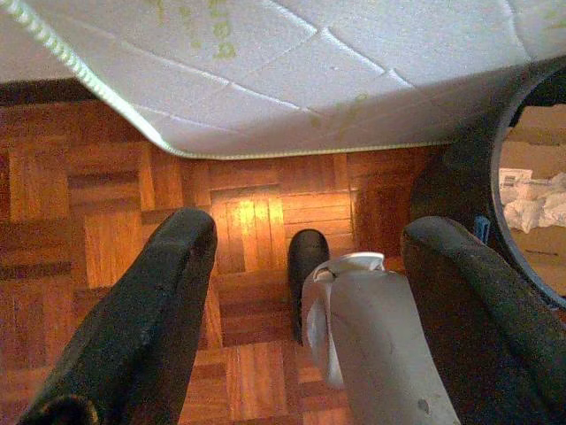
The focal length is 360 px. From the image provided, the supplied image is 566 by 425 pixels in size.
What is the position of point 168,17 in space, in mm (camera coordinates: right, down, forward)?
(-75, -124, 229)

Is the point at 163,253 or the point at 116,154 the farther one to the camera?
the point at 116,154

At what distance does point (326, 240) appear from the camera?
24.56 inches

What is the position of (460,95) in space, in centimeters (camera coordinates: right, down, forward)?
(19.3, -12.8, 39.8)

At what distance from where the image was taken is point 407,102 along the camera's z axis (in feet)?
1.340

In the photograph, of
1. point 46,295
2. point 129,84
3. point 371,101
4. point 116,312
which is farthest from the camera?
point 46,295

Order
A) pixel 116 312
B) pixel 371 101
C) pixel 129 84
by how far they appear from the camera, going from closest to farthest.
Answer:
pixel 116 312 → pixel 129 84 → pixel 371 101

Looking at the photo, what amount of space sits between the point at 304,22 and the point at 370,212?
42.4cm

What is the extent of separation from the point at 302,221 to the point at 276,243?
59 millimetres

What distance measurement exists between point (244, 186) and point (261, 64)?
0.341 meters

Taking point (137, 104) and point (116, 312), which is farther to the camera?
point (137, 104)

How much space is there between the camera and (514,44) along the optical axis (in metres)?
0.305

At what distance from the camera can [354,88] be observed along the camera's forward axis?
36.1 cm

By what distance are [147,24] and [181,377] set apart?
0.235 meters

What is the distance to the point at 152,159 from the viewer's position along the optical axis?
2.038 feet

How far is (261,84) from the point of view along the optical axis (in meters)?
0.331

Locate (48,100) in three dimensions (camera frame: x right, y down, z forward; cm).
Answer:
(-40.7, -18.9, 61.3)

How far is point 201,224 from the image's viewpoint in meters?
0.090

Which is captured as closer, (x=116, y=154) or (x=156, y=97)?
(x=156, y=97)

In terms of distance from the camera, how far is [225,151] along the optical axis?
574 millimetres

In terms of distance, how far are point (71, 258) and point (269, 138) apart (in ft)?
1.313

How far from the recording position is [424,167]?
0.624m

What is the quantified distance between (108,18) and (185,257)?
22.1 cm
